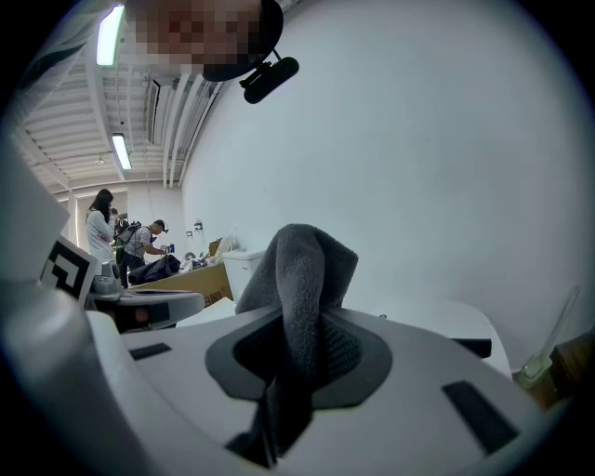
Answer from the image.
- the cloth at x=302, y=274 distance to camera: 9.5 cm
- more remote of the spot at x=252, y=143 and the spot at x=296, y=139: the spot at x=252, y=143
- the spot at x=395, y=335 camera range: 5.4 cm
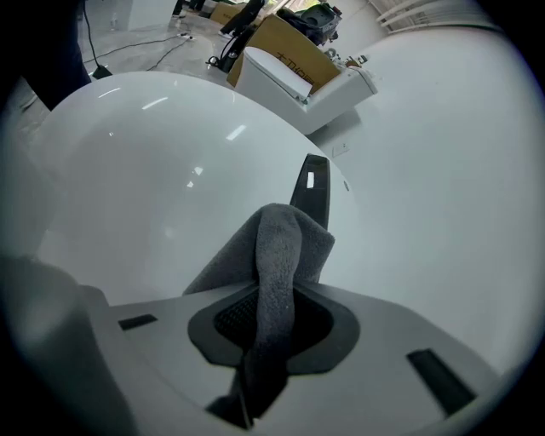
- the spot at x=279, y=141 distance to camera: 18.1 cm
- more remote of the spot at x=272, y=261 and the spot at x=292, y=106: the spot at x=292, y=106
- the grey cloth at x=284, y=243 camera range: 9.7 cm
